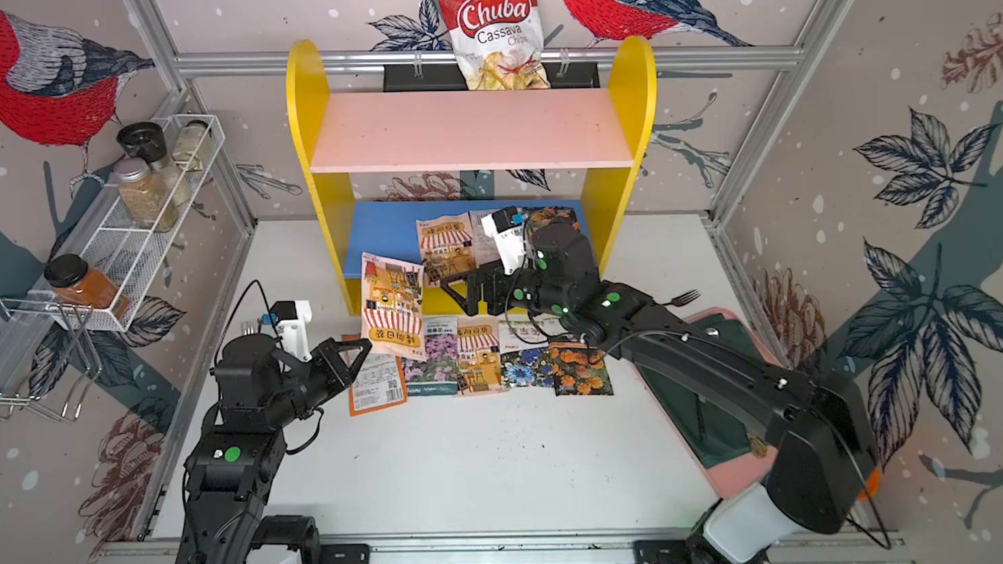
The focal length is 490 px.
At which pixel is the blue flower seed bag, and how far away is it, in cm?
(514, 374), 95.5 cm
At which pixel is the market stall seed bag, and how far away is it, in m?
(479, 355), 0.986 m
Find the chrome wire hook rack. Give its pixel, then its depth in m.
(45, 359), 0.693 m
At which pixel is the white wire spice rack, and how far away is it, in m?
(102, 283), 0.653 m
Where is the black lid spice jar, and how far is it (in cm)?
(147, 141), 74.2 cm
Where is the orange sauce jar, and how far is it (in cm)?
(73, 280), 60.1 cm
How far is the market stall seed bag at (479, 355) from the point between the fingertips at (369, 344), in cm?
31.4
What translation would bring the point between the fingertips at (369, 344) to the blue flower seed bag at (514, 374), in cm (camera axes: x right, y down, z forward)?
24.0, 9.7, 22.3
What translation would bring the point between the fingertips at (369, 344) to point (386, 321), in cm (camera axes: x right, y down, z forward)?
2.0, -3.0, 3.4
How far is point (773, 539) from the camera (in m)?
0.550
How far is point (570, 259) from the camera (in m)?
0.585
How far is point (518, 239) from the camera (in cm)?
69.7
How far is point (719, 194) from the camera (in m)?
1.223
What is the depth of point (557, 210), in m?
1.040
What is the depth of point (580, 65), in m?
0.932
